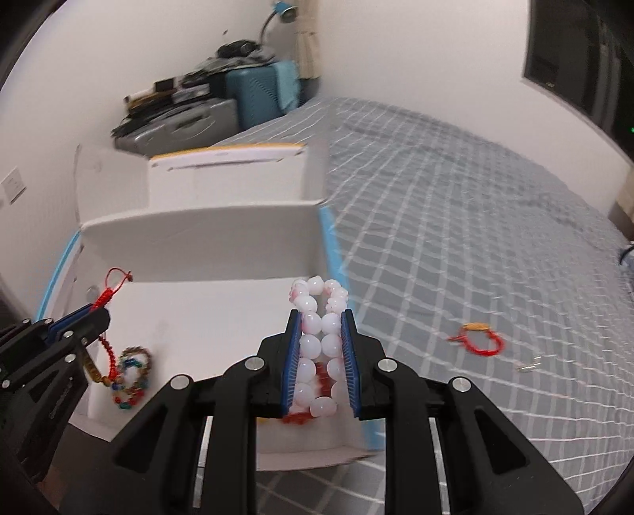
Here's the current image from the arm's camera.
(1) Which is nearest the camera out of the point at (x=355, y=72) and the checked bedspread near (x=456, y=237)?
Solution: That would be the checked bedspread near (x=456, y=237).
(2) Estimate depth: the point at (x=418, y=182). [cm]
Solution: It's roughly 60.0 cm from the lens.
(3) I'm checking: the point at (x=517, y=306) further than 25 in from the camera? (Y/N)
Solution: N.
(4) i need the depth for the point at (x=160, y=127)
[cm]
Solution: Approximately 53.7 cm.
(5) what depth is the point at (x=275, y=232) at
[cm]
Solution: About 27.1 cm from the camera.
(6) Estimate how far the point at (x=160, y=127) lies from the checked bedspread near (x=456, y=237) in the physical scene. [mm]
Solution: It comes to 842 mm.
